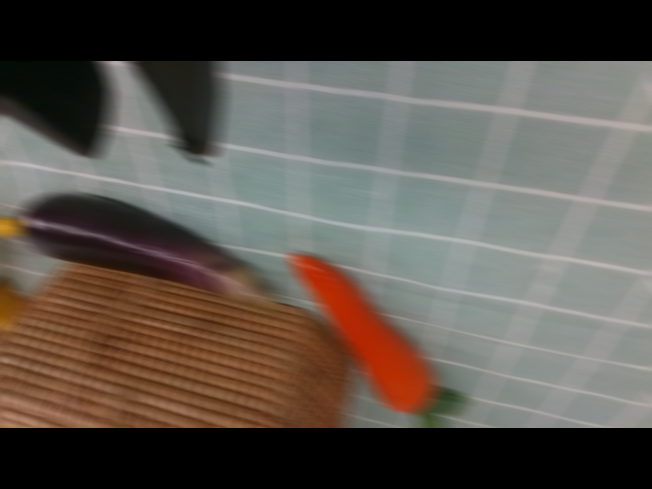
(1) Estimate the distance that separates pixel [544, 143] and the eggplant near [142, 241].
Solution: 23.8 centimetres
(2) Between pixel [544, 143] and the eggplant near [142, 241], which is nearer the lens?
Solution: pixel [544, 143]
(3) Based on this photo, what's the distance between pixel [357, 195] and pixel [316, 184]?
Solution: 2.5 centimetres
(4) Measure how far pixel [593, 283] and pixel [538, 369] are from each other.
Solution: 9.9 centimetres
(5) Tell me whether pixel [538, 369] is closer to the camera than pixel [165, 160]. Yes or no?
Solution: no
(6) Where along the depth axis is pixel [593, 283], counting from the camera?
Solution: 26.9 centimetres
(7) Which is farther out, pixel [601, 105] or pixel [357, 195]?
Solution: pixel [357, 195]
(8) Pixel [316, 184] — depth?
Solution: 26.8 centimetres
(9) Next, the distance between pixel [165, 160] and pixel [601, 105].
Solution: 23.4 centimetres
